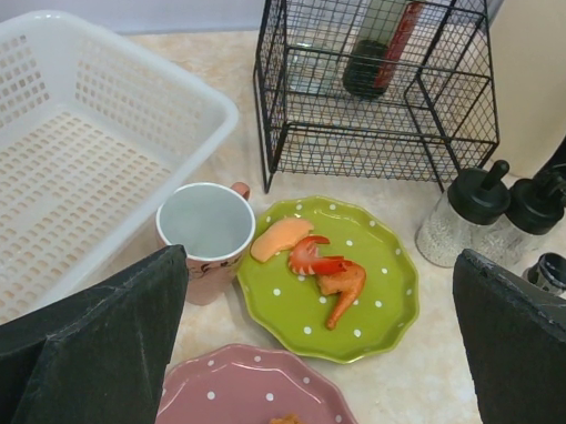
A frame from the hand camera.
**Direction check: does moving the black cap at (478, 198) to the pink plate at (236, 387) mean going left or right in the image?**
Left

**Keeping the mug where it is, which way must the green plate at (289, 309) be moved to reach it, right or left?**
Left

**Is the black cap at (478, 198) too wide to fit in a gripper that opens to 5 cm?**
Yes

